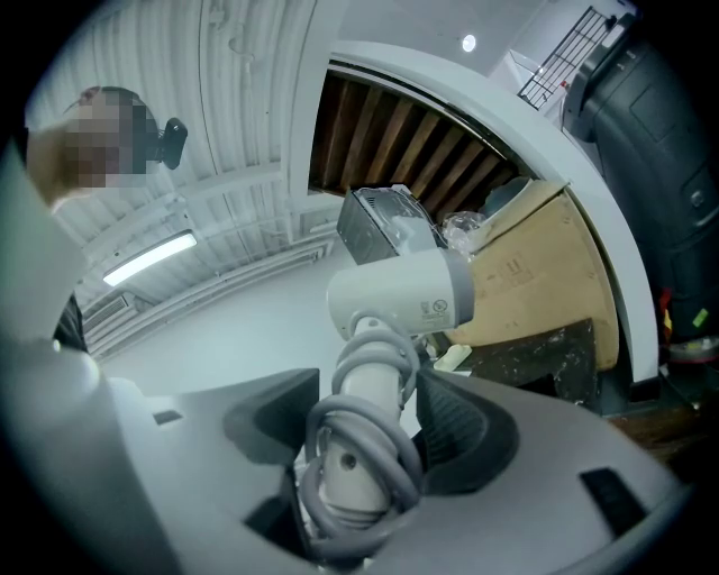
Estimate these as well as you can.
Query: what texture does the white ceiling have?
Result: parallel corrugated ridges
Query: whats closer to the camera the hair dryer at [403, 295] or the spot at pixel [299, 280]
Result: hair dryer at [403, 295]
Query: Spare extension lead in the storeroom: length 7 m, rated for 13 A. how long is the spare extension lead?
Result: The spare extension lead is 7 m long.
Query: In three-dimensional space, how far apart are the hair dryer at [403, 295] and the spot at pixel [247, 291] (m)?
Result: 2.97
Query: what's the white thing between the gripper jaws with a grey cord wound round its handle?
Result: It's a hair dryer.
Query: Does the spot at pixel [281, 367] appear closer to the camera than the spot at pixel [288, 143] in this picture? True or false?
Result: false
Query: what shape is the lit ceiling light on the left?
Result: long, narrow bar
